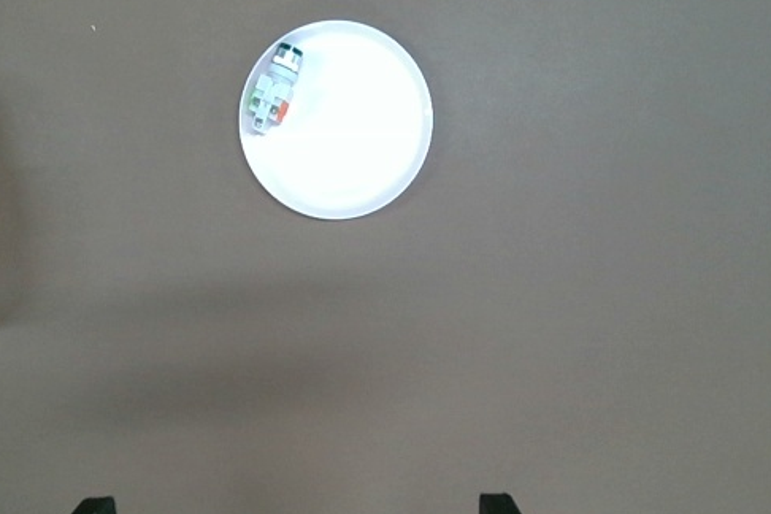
* **the plate seen at (351, 145) width estimate:** 18.6cm
* **camera-to-plate seen at (351, 145) distance:** 59.9cm
